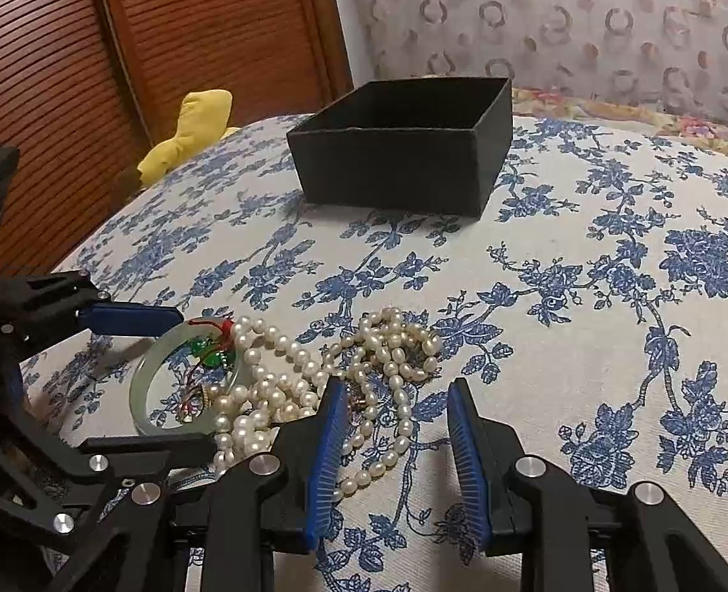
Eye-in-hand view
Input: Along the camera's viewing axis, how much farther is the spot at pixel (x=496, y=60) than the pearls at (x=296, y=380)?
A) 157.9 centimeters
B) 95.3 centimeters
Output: A
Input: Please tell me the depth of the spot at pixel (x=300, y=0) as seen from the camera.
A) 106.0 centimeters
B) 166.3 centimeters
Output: A
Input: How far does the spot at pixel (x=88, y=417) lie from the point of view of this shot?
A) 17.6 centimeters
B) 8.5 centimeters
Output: A
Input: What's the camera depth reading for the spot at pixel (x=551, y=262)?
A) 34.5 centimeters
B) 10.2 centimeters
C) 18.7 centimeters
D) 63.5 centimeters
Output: C
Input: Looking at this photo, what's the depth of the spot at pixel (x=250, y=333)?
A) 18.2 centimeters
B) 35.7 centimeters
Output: A
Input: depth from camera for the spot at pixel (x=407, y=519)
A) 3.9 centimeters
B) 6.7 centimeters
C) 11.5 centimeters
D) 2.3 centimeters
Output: C
